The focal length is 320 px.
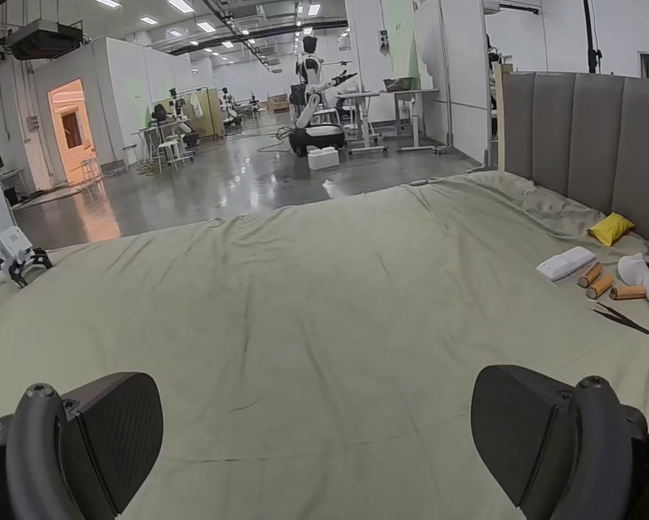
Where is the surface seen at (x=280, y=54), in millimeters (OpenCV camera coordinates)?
(-941, -4312, 5848)

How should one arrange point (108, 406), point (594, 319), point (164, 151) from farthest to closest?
point (164, 151)
point (594, 319)
point (108, 406)

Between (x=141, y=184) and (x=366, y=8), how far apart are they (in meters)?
4.814

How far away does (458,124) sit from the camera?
2.905 m

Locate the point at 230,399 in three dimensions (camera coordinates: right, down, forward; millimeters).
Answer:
(-120, 182, 384)

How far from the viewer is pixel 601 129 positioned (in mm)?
535

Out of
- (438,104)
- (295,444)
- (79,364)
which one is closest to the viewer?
(295,444)

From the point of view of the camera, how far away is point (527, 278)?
0.500m

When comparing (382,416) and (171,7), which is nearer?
(382,416)

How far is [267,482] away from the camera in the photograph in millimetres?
282

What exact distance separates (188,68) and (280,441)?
7.524 m

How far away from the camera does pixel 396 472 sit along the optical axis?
0.913ft

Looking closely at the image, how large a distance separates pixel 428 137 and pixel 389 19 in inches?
67.45

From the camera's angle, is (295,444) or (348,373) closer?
(295,444)

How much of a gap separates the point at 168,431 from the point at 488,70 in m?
2.799

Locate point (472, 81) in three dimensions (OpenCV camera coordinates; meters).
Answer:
(1.300, -1.511, 2.312)

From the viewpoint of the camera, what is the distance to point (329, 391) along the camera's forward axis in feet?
1.253

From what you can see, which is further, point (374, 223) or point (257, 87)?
point (257, 87)

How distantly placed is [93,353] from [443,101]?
367.9 cm

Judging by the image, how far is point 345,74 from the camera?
136.95 inches

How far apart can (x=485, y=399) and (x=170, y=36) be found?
321.54 inches

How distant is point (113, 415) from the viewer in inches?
2.81

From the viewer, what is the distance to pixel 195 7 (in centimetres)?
534.6
